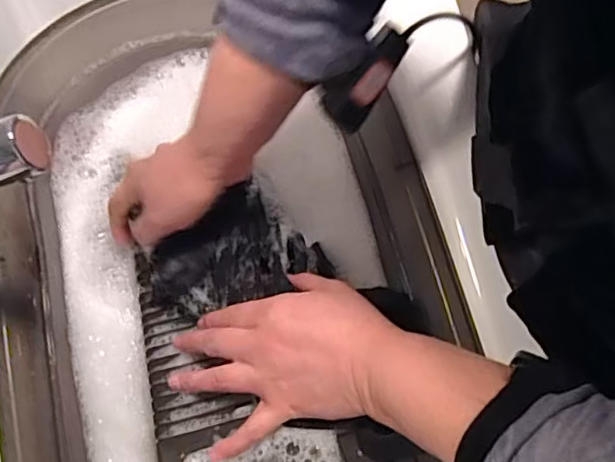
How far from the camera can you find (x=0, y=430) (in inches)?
15.00

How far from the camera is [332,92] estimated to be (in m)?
0.392

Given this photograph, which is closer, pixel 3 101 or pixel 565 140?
pixel 565 140

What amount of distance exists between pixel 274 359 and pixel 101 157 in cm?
28.8

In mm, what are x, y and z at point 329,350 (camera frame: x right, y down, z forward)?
(13, 76, 371)

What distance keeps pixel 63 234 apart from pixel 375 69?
30.0cm

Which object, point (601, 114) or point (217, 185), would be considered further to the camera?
point (217, 185)

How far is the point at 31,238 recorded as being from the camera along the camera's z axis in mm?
458

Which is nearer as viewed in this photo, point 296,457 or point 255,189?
point 296,457

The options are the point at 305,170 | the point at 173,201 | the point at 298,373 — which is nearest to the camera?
the point at 298,373

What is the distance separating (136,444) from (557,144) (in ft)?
1.220

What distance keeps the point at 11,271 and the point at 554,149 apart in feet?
1.240

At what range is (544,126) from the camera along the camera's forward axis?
234 mm

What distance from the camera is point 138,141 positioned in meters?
0.568

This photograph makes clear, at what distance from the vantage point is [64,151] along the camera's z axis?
53.2 centimetres

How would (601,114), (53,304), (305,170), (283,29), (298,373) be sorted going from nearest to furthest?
(601,114) < (283,29) < (298,373) < (53,304) < (305,170)

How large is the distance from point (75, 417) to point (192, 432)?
106mm

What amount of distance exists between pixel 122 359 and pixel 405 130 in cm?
28.5

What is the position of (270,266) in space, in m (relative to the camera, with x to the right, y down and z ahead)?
(-0.028, 0.028, 0.447)

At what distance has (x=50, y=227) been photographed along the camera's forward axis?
0.501 metres

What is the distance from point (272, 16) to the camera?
339mm

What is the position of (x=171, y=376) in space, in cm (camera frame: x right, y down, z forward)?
(-10.0, 10.7, 42.5)

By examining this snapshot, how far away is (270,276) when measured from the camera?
444 mm
